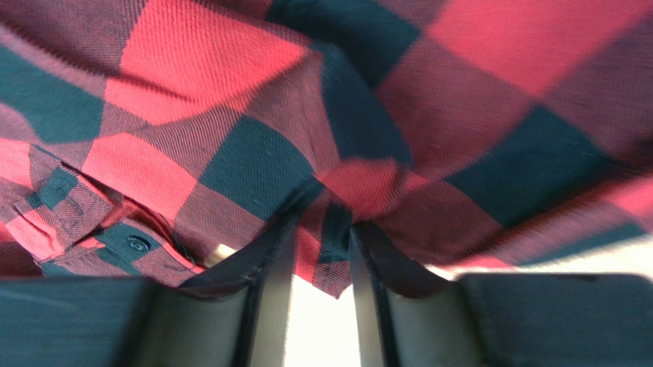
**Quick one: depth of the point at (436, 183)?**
The depth is 12.4 cm.

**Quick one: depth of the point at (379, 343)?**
The depth is 5.9 cm.

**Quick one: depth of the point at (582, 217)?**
The depth is 11.0 cm.

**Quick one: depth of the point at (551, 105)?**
The depth is 10.1 cm.

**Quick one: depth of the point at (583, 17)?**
The depth is 8.5 cm.

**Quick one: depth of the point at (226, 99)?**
The depth is 11.1 cm.

